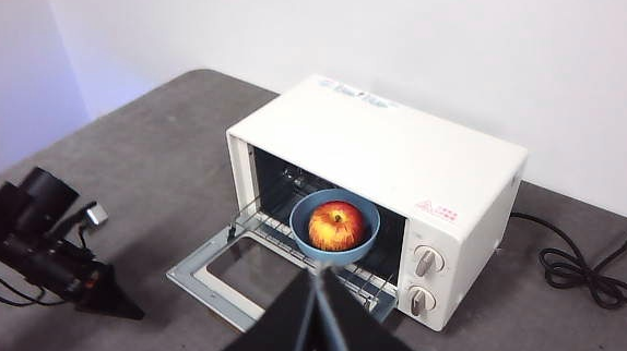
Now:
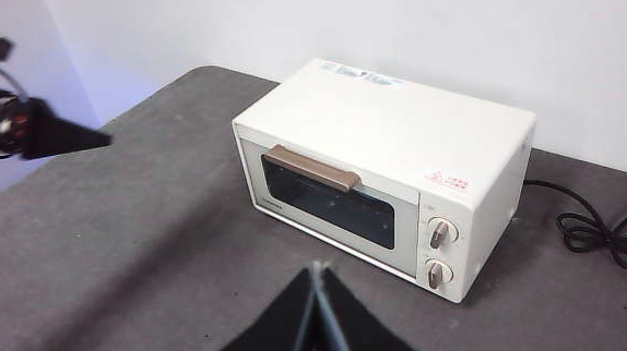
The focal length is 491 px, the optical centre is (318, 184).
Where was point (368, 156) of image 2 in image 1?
[361, 179]
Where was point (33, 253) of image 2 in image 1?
hidden
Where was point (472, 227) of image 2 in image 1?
[458, 258]
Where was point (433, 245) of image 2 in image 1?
[418, 273]
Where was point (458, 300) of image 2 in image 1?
[438, 328]
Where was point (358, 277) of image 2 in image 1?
hidden
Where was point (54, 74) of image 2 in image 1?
[47, 64]
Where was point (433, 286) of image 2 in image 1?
[415, 312]
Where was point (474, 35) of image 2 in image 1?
[472, 65]
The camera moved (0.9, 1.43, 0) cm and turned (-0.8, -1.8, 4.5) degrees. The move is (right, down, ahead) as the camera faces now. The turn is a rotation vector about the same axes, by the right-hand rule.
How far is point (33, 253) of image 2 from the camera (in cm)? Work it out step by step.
Same point in image 1: hidden, so can't triangulate
Estimated depth ≈ 81.3 cm
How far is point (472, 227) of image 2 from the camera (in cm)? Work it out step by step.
Same point in image 1: (458, 258)
Lens distortion: small
Without the rotation = (458, 258) rotated by (0.8, 1.8, -4.5) degrees = (480, 240)
Parallax in y = 240 - 227 = 13 px
Pixels from centre = 240 - 184 = 56 px
Depth = (focal length * move down - pixels from centre * move ahead) / parallax = (491 * 1.43 - 56 * 0) / 13 = (702.13 - 0) / 13 = 702.13 / 13 = 54.0 cm
